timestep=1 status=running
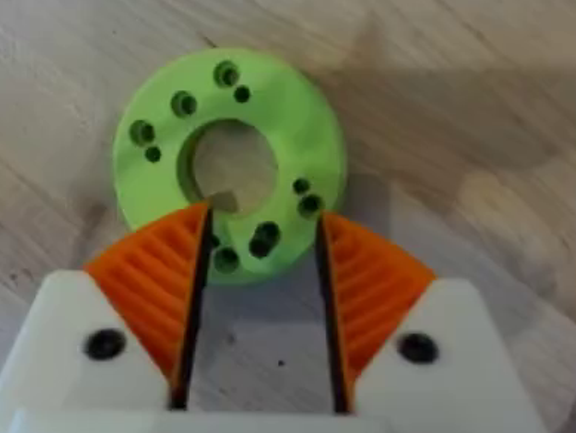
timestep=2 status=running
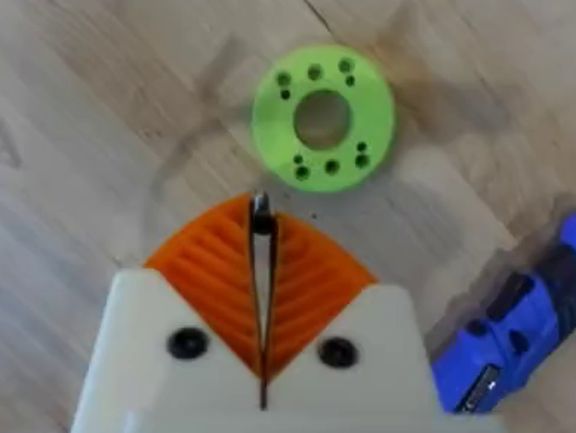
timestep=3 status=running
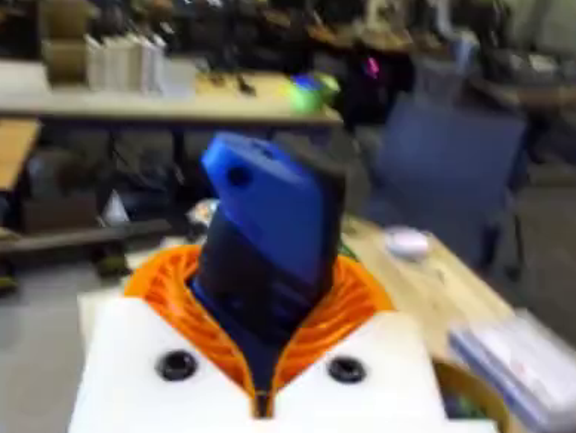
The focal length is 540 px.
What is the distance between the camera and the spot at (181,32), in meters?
4.096m
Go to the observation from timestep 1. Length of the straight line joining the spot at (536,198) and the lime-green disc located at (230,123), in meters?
0.128m
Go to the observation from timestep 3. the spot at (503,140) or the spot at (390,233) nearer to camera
the spot at (390,233)
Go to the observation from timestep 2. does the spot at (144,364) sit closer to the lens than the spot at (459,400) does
yes
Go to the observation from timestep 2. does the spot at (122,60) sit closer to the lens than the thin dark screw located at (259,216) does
no
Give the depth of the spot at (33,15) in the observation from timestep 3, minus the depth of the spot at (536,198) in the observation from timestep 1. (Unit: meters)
3.736m
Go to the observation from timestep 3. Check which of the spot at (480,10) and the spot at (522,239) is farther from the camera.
the spot at (480,10)
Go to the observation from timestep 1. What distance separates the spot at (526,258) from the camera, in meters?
0.230m
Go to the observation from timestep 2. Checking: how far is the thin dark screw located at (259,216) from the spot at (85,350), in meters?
0.260m
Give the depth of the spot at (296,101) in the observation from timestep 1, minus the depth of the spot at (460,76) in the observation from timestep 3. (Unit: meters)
-3.429m
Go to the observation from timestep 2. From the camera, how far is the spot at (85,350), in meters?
0.384m
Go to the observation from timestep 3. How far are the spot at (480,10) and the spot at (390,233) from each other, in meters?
3.601m
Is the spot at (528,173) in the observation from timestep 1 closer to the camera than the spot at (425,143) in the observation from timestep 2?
yes
